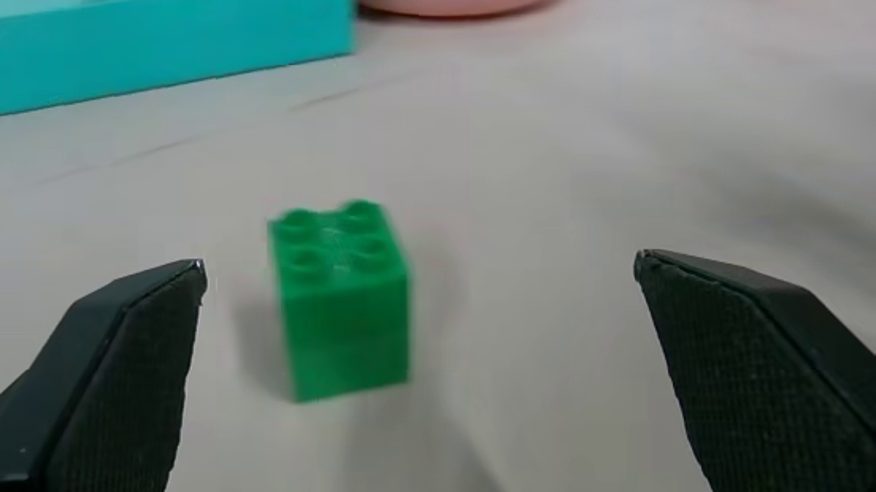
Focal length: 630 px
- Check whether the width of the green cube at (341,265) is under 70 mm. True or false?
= True
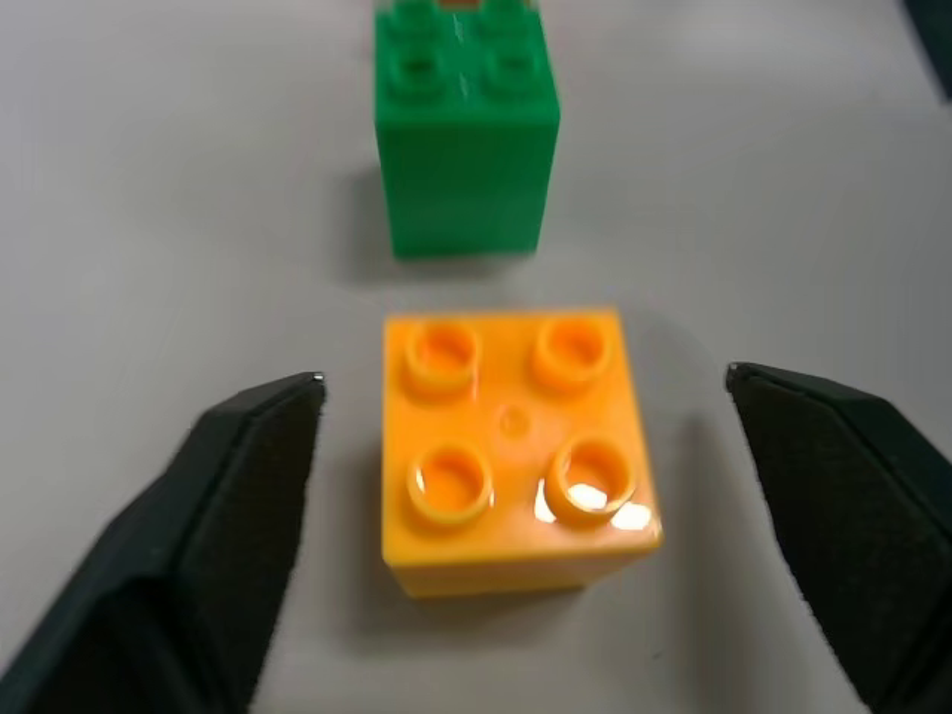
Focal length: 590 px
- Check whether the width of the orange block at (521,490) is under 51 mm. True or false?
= True
